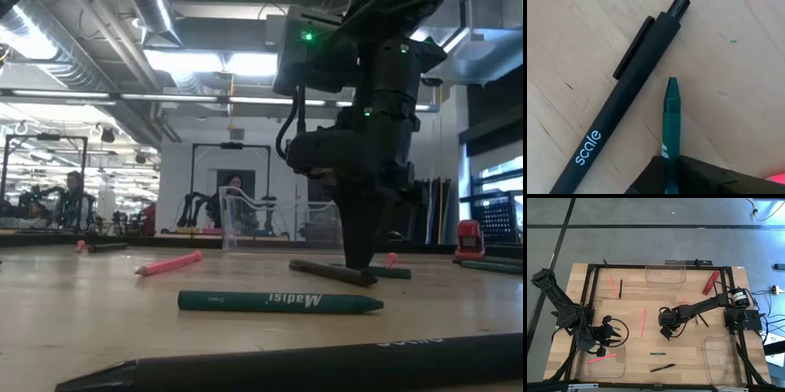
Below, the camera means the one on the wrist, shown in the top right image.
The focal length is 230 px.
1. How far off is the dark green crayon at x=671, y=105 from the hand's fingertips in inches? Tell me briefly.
About 1.2 inches straight-line.
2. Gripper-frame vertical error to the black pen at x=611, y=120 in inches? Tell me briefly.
Looks like 0.9 inches up.
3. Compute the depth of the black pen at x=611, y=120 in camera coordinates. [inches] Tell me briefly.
Depth: 4.0 inches.
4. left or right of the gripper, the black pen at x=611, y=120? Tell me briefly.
Easy: left.
